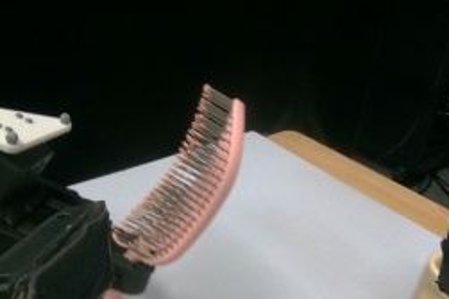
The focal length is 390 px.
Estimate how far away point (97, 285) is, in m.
0.083
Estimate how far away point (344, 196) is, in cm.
53.8
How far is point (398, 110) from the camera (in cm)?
146.3
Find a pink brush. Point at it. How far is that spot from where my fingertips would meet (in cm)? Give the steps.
Where the fingertips would meet: at (266, 222), depth ≈ 11.2 cm
Pink brush: at (169, 219), depth ≈ 23.4 cm
Forward = object depth - fingertip depth = 23.4 - 11.2 = 12.2 cm
Right of the fingertips ≈ -4.9 cm
Down from the fingertips ≈ 0.5 cm
Straight-line distance = √(forward² + right² + down²) = √(12.2² + (-4.9)² + 0.5²) = 13.2 cm
